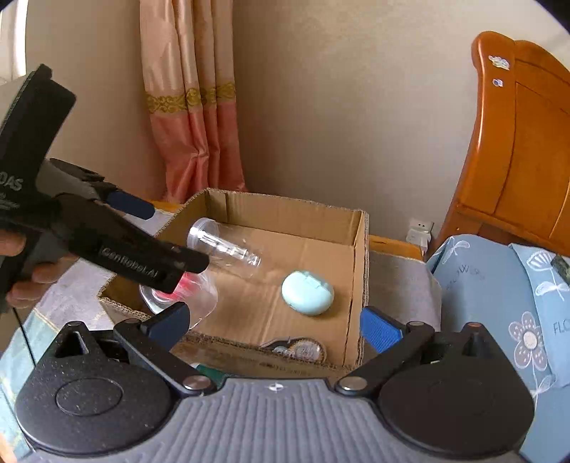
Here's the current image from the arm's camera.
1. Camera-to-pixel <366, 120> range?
Approx. 29.4 inches.
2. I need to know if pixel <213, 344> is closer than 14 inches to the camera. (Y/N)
Y.
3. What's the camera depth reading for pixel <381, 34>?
Approx. 22.0 inches.
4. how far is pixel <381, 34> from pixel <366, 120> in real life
Approx. 11.8 inches.
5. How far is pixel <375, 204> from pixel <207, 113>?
Approx. 25.3 inches.
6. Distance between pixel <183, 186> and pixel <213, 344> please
Approx. 24.0 inches.
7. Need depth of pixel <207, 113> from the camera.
Approx. 25.0 inches.
